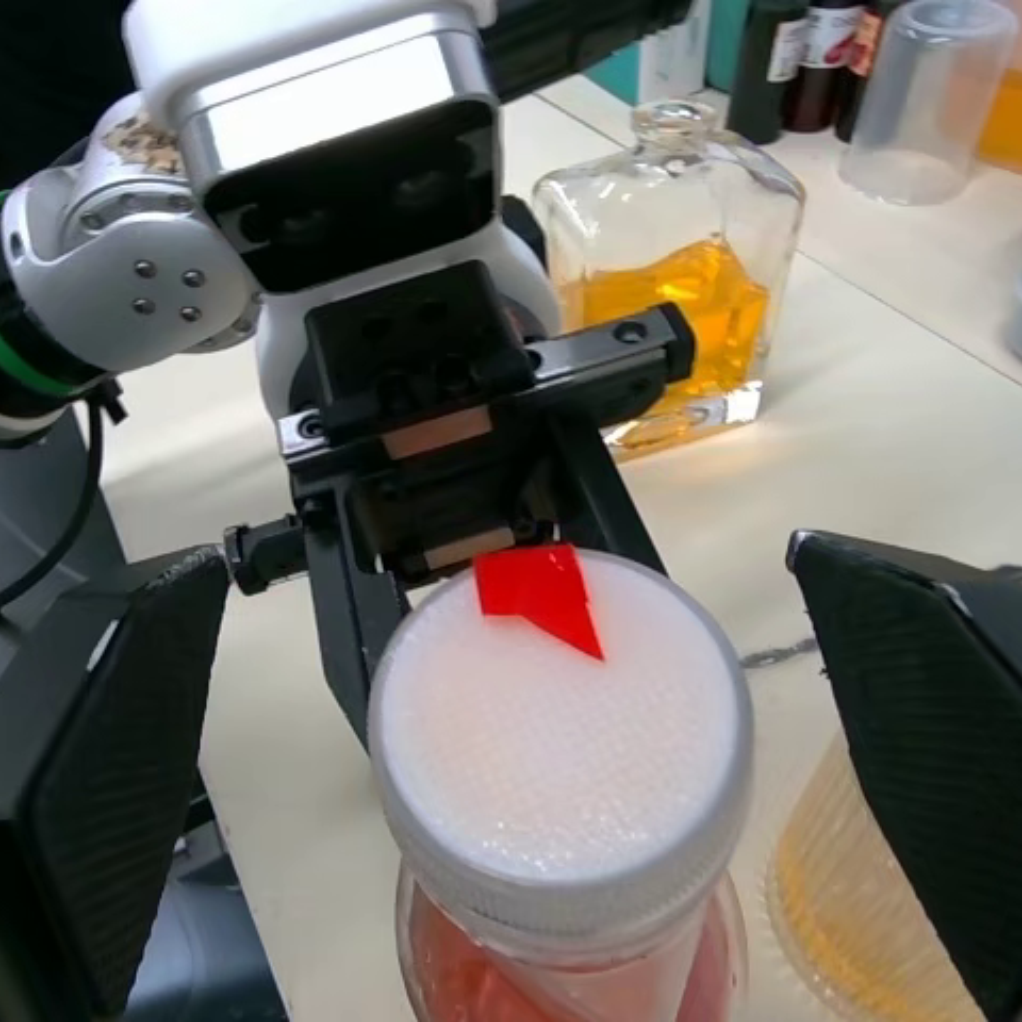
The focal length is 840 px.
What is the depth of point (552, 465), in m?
0.16
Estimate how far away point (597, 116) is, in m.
0.60
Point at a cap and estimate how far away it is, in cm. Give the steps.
Pixel: (561, 737)
Endpoints: (371, 753), (750, 753)
Size in pixels = 750 - 371 = 379 px
Physical size ≈ 3.5 cm
Distance = focal length · physical size / size in pixels = 840 · 3.5 / 379 = 7.8 cm
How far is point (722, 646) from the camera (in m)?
0.08
